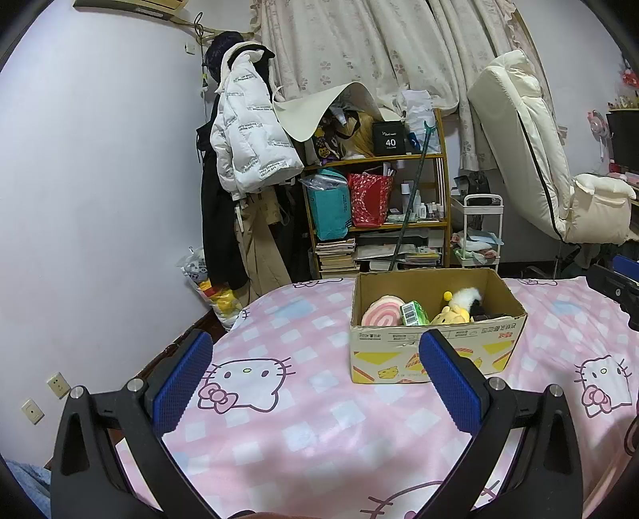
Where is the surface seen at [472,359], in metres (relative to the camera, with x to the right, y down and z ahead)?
(0.210, 0.133, 0.264)

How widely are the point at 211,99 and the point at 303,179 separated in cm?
85.8

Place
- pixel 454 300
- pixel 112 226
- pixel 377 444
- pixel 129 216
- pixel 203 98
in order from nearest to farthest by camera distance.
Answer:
1. pixel 377 444
2. pixel 454 300
3. pixel 112 226
4. pixel 129 216
5. pixel 203 98

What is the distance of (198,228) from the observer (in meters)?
1.20

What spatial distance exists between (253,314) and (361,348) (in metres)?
0.36

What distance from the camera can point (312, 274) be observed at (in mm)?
1309

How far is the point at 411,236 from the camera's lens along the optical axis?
1180 mm

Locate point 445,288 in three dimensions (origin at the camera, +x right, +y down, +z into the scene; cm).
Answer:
(22.0, 4.7, 37.7)

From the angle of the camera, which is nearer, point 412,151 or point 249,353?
point 249,353

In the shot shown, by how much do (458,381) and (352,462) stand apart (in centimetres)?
23.0

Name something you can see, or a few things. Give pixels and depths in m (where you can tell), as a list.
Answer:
- cluttered wooden shelf (383, 224): 1.127 m
- white jacket (248, 140): 0.803 m
- cream recliner (531, 160)
- open cardboard box (397, 356): 0.280 m
- yellow plush (451, 317): 0.303 m
- green packet (413, 313): 0.307 m

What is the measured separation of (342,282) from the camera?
643mm

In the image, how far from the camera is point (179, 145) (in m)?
1.05

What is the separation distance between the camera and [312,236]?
1200 millimetres

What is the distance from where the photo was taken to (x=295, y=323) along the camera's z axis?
0.49 m

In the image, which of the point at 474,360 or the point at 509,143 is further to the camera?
the point at 509,143

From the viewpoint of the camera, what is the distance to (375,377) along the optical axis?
0.996 feet

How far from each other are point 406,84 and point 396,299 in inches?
50.47
